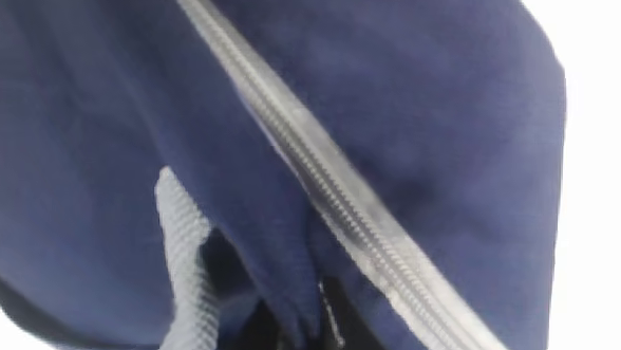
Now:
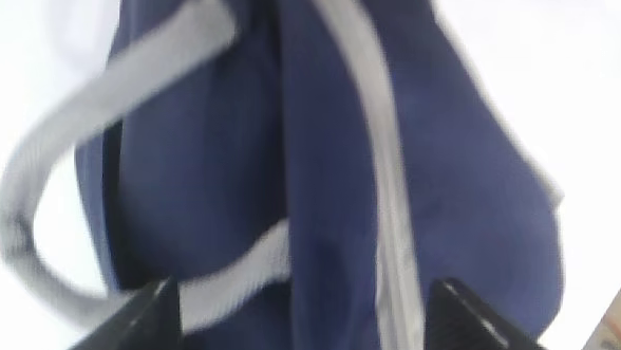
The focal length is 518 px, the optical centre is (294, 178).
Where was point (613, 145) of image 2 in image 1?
out of view
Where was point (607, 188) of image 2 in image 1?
out of view
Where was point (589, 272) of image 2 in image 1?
out of view
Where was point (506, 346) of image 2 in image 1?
on the gripper
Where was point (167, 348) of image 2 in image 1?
on the gripper
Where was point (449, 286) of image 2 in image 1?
on the gripper
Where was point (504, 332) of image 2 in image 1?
on the gripper
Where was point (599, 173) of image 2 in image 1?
out of view
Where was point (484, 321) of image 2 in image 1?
on the gripper
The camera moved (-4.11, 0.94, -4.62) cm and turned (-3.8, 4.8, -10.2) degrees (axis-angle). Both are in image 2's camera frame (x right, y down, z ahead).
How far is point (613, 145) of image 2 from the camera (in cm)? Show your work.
Match in image 1: out of view, so can't triangulate
Depth: about 39.8 cm
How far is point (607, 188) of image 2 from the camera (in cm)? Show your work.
Match in image 1: out of view, so can't triangulate
Depth: about 39.4 cm
